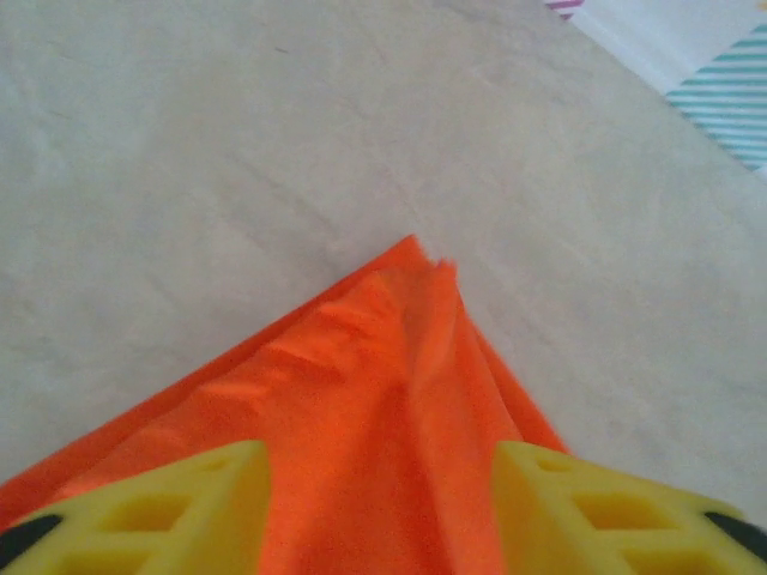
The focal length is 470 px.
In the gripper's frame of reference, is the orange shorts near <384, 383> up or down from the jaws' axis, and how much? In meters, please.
down by 0.080 m
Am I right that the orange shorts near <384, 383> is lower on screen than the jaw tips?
no
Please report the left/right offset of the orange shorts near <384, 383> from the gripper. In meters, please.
right by 0.003 m
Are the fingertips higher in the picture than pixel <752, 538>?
yes
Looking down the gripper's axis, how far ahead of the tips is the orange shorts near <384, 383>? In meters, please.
0.131 m
